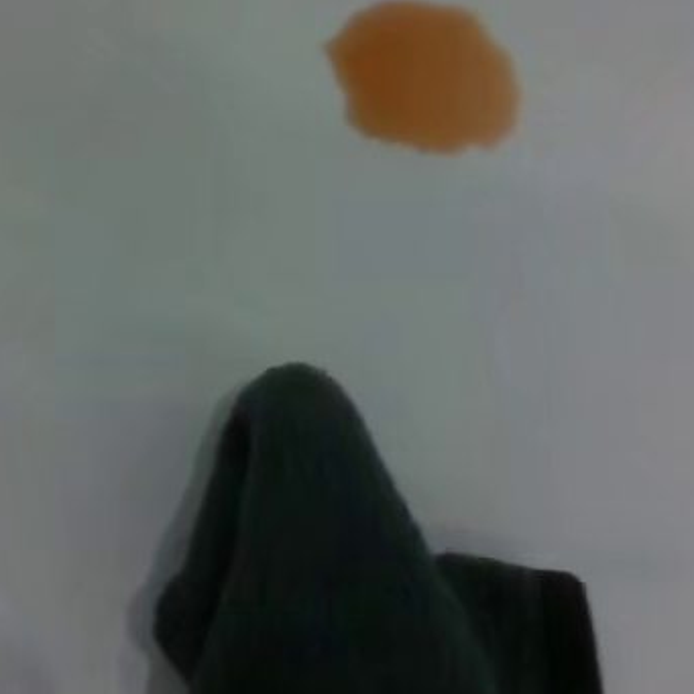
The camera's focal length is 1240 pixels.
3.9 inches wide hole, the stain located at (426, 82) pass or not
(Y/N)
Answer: Y
